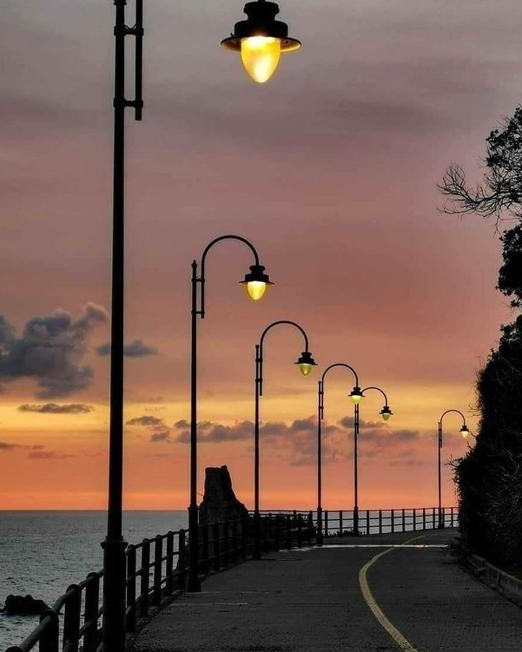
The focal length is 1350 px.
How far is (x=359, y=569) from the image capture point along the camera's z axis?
112 feet

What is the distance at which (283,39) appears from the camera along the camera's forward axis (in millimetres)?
12598

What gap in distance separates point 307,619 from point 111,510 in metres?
8.48

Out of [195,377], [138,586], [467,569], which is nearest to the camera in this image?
[195,377]

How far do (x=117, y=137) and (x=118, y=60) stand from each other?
798mm

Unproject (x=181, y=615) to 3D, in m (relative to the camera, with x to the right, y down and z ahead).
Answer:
(-1.27, 4.64, 21.74)

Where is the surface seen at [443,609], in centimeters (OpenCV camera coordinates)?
(306, 475, 2286)

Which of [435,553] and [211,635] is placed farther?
[435,553]

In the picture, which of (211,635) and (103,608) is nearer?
(103,608)

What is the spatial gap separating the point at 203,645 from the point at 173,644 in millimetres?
410

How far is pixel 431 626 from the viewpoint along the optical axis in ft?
65.4

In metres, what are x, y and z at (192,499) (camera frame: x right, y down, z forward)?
(-1.40, 3.54, 27.68)

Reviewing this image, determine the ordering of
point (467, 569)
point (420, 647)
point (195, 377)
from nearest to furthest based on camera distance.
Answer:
point (420, 647)
point (195, 377)
point (467, 569)

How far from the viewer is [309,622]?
2061 centimetres

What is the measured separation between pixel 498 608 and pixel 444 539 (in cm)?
3676

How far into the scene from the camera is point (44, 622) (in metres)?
8.83

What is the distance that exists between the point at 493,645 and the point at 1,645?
55.2m

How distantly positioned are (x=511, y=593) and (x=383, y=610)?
472 cm

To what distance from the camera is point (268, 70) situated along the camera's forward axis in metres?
12.5

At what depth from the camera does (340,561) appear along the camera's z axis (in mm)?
38927

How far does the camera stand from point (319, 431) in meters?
54.4

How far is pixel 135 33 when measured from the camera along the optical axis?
13.7 meters

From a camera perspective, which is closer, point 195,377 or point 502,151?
point 195,377
